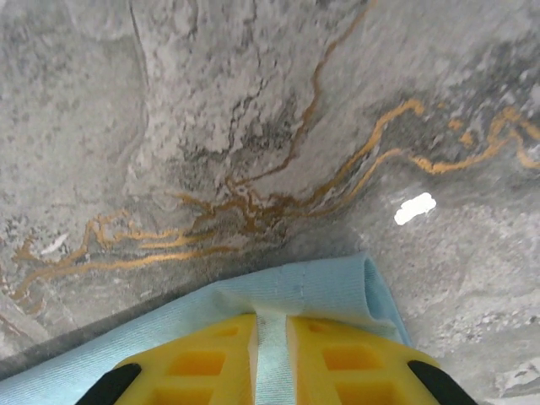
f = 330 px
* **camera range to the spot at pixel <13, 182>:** 77 millimetres.
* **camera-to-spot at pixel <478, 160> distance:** 72 millimetres.
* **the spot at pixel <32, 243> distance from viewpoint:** 84 millimetres.
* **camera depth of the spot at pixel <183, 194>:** 77 millimetres.
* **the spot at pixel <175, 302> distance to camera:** 90 millimetres.
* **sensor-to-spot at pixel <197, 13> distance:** 61 millimetres.
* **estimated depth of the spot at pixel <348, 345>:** 71 millimetres.
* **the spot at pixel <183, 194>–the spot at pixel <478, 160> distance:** 67 millimetres.
